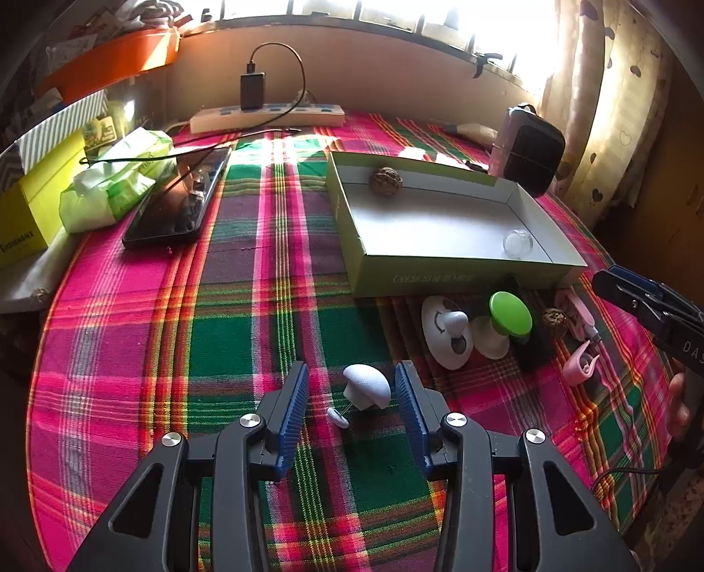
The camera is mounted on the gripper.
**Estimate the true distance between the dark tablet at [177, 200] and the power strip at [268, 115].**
24.2 centimeters

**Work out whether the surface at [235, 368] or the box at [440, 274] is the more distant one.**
The box at [440, 274]

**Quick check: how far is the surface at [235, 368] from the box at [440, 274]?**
12.9 centimeters

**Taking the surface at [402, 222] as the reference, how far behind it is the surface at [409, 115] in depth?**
28.9 centimeters

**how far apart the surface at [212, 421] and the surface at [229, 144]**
34.0 centimeters

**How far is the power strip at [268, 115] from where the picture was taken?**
33.6 centimeters

